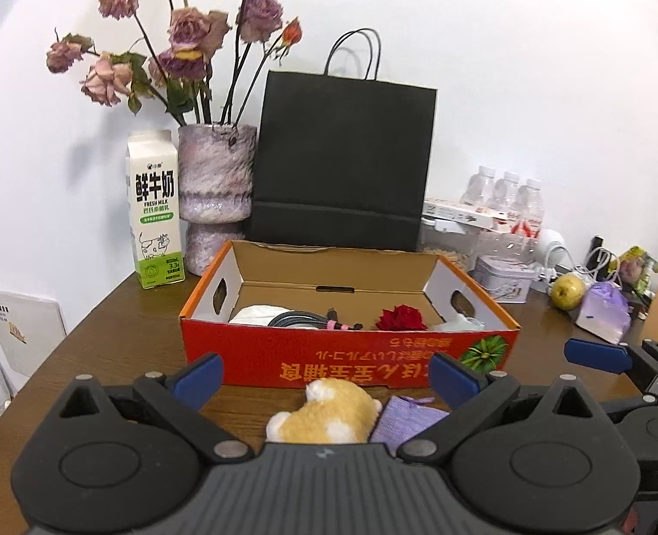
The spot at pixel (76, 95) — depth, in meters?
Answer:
0.442 meters
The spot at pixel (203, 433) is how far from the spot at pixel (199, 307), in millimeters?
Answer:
239 millimeters
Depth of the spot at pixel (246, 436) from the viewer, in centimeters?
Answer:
22.2 centimeters
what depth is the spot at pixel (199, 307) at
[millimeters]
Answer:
283 millimeters
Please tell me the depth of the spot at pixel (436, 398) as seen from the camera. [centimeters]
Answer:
28.1 centimeters
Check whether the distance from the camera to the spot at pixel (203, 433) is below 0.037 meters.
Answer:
No
